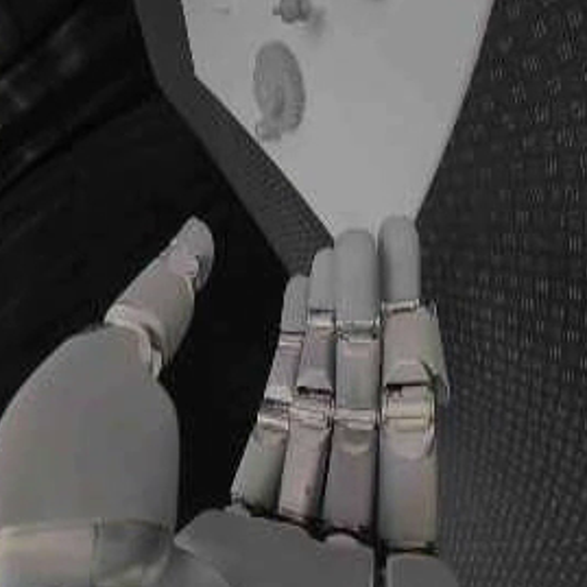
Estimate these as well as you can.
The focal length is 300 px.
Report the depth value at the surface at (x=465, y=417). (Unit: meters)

0.183m

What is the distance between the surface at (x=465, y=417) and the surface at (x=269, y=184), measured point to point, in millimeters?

251mm

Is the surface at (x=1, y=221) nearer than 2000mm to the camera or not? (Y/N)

Y

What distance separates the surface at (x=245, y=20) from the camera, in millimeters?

219mm

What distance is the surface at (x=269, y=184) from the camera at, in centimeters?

32.0cm

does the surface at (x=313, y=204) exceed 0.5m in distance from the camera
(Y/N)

N

